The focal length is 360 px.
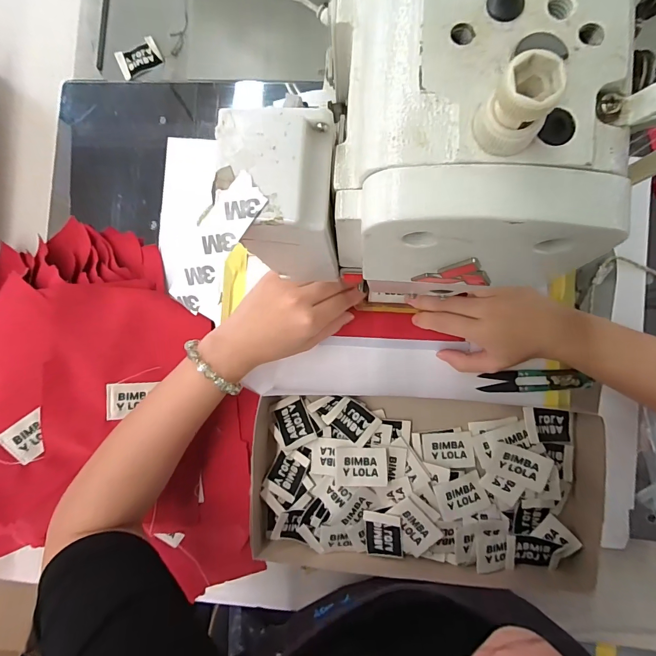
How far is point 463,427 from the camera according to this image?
36.0 cm

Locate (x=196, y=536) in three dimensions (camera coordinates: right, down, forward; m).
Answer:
(-0.142, 0.225, 0.388)

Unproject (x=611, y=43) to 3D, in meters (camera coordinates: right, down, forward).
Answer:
(0.092, -0.092, 0.116)

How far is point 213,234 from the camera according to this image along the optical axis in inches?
5.40

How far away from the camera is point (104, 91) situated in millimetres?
407

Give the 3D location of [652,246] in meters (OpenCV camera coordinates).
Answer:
(0.328, -0.083, 0.363)

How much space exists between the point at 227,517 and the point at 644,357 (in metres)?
0.41

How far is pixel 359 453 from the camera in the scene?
350mm

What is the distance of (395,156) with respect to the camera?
0.12 m

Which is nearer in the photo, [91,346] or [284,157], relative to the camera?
[284,157]

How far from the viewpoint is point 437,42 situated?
121 millimetres

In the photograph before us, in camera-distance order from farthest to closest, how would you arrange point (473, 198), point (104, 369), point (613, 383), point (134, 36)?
1. point (134, 36)
2. point (104, 369)
3. point (613, 383)
4. point (473, 198)

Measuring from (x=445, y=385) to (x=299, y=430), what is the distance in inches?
6.09

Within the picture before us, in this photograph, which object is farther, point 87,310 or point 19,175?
point 19,175

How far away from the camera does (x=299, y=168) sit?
5.25 inches

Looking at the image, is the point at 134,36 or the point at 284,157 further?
the point at 134,36

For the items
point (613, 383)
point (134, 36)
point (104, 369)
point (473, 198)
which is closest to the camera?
point (473, 198)

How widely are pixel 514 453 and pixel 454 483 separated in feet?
0.21

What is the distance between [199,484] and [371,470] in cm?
17.9

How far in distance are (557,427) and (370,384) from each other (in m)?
0.19

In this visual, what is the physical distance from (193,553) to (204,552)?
1.1 cm

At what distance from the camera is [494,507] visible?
1.143 feet

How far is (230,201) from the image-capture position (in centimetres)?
13.5
